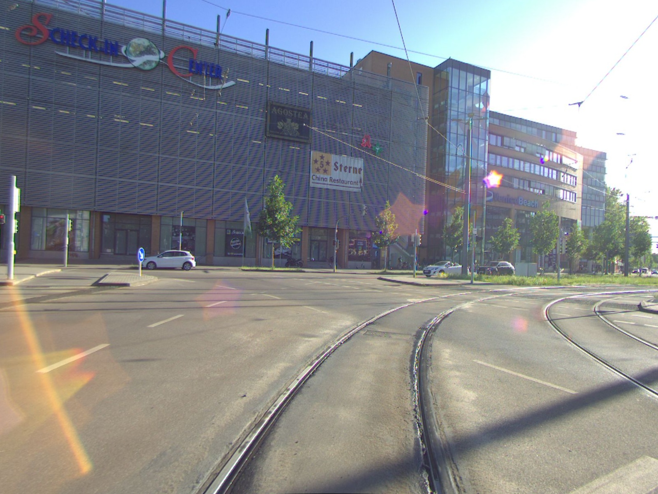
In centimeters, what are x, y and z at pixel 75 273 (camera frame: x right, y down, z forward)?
(-988, 99, 1589)

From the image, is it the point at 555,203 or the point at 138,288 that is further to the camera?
the point at 555,203

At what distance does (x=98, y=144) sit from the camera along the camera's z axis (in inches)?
1503

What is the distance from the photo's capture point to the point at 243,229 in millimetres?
42203

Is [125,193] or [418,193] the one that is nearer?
[125,193]

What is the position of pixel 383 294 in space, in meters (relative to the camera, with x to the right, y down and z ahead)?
(2.01, 1.67, 14.69)

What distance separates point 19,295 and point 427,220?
57098 mm

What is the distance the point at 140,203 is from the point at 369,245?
1041 inches

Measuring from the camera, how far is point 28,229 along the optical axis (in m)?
36.6

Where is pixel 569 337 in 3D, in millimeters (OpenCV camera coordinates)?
(4655, 1678, 7776)

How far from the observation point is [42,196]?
36490 mm

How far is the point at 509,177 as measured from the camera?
6885cm

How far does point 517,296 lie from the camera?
17.3 meters

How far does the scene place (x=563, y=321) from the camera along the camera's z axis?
1006 cm

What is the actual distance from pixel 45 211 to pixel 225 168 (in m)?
16.8

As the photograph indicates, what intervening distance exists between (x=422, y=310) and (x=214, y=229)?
118 ft

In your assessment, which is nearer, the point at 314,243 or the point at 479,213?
the point at 314,243

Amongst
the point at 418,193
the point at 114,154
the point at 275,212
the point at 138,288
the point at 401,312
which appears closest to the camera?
the point at 401,312

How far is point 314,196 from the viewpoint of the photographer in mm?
47610

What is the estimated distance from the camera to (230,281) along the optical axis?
1680 centimetres

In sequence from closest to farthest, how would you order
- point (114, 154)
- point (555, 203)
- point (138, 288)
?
point (138, 288) → point (114, 154) → point (555, 203)

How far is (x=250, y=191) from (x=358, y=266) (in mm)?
15933

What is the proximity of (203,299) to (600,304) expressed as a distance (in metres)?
14.5
